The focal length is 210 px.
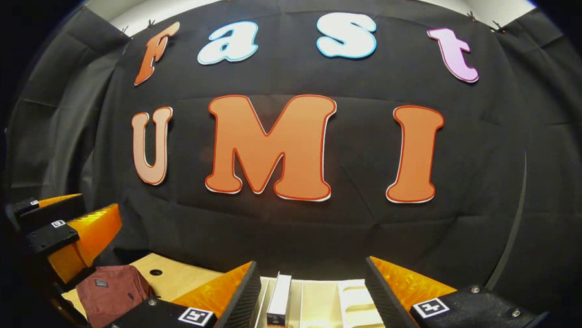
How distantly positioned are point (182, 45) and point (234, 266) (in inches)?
38.87

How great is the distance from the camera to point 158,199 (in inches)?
25.22

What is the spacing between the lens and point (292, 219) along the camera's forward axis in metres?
0.55

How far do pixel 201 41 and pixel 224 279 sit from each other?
86.2 centimetres

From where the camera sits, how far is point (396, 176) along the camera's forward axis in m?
0.49

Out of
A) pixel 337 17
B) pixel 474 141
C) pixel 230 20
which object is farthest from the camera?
pixel 230 20

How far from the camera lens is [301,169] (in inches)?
20.42

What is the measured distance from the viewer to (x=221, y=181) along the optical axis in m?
0.56

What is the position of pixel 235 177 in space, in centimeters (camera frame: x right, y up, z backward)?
(-15.1, -4.2, -55.2)

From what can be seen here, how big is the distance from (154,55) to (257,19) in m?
0.48

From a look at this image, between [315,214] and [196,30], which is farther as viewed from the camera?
[196,30]

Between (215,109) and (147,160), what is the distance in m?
0.35

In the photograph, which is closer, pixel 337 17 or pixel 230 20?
pixel 337 17

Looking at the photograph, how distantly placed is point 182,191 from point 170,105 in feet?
1.08

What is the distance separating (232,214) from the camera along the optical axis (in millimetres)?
579

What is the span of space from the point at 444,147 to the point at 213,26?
951 mm

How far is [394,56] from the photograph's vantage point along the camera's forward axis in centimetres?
48.4

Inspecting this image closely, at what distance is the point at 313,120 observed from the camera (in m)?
0.51

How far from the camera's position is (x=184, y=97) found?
23.38 inches

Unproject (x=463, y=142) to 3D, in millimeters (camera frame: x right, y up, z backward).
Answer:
(500, 80, -455)

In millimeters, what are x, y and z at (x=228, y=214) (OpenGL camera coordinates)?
(-187, -168, -581)

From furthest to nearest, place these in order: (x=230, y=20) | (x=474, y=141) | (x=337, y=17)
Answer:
(x=230, y=20)
(x=337, y=17)
(x=474, y=141)
